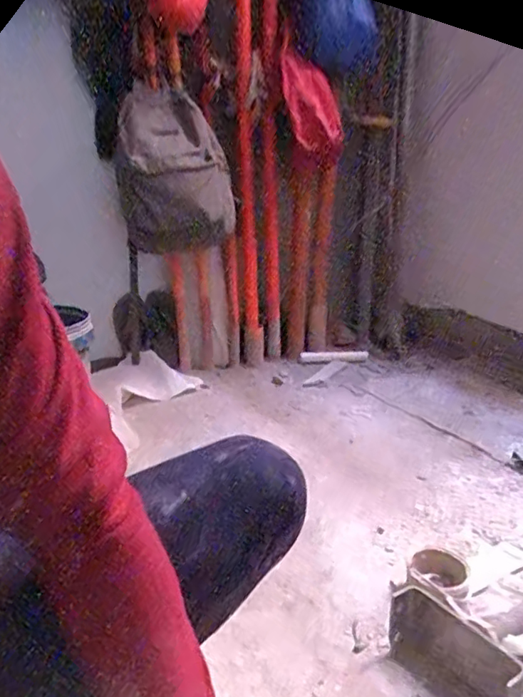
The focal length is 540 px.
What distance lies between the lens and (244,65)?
1608mm

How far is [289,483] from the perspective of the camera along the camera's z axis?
1.536 ft

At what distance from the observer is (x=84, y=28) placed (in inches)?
58.16

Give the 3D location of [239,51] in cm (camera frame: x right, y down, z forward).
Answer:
(-6.4, -87.4, 160.4)

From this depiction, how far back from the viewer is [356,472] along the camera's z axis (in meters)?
1.226

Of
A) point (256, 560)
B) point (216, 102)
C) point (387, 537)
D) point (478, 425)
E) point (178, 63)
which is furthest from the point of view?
point (216, 102)

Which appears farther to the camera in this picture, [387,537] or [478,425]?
[478,425]

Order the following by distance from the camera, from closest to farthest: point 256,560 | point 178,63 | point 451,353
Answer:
1. point 256,560
2. point 178,63
3. point 451,353

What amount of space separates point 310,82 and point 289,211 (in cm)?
66.3

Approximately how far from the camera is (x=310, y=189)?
76.37 inches

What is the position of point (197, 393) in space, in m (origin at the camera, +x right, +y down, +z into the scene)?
(-0.196, 0.139, 1.671)

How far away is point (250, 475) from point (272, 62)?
1.387 meters

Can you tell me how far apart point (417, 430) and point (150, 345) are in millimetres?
863

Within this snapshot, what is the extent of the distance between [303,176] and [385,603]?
1473mm

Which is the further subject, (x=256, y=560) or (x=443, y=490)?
(x=443, y=490)

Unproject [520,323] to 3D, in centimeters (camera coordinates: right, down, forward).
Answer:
(87.0, -8.5, 182.9)

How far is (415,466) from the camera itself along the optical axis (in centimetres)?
121.4

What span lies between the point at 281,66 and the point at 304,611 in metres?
1.358

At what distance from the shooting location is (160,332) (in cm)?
176.1

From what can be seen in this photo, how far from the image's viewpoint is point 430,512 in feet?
3.343

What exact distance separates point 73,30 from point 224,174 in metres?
0.591

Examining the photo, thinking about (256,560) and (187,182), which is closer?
(256,560)

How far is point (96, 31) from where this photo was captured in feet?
4.834
